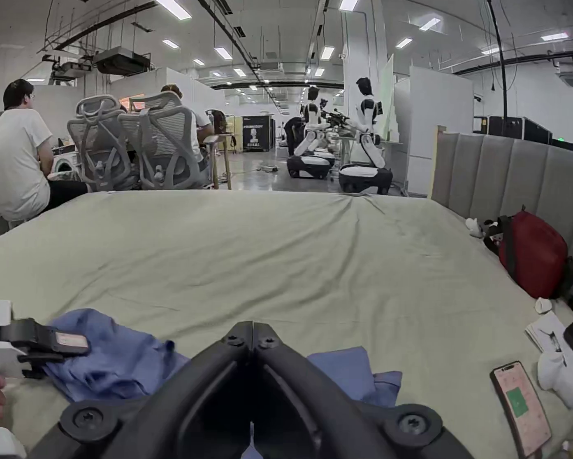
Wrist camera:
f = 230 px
[request] closer one? point [321, 332] / point [307, 367]
[reply] point [307, 367]
[request] From this vantage point, how far off is point [312, 146]?
[reply] approximately 3936 mm
[request] For point [339, 120] and point [349, 268], how much farther from the camera is the first?
[reply] approximately 2185 mm
